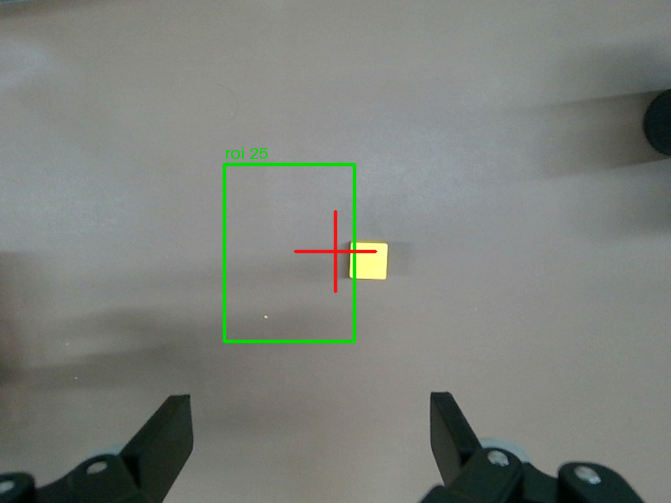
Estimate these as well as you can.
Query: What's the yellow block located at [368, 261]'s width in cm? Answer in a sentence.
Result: A grasp on the yellow block located at [368, 261] requires a jaw opening of about 5.3 cm.
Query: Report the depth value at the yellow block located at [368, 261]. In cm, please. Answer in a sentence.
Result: The yellow block located at [368, 261] is at a depth of 54.6 cm.
